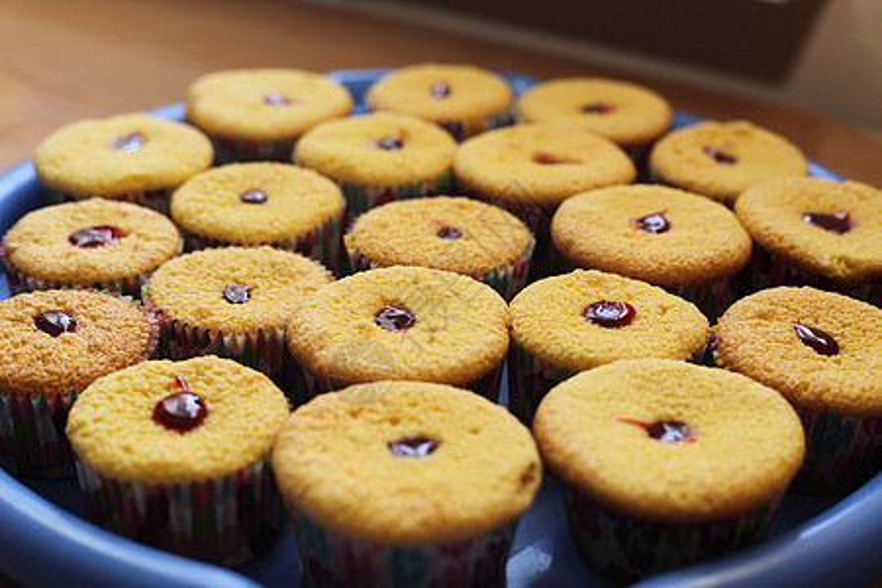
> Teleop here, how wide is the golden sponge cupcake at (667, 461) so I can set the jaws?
7.0 cm
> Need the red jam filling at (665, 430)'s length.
2.2 cm
